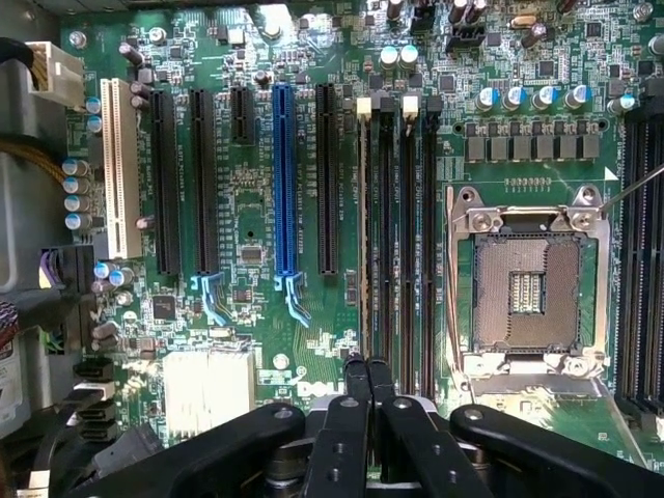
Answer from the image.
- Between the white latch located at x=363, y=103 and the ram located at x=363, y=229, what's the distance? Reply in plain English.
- Around 5.6 centimeters, point to point.
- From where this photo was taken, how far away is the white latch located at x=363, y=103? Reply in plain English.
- Somewhere near 18.0 centimeters.
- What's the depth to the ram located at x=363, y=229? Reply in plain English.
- I'd say 19.2 centimeters.
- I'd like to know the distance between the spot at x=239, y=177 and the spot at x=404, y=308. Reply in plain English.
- roughly 10.4 centimeters
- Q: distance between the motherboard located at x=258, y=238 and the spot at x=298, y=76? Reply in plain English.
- approx 8.1 centimeters
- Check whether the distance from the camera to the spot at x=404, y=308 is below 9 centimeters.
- no
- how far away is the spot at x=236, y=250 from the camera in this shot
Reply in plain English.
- 20.7 centimeters or so.
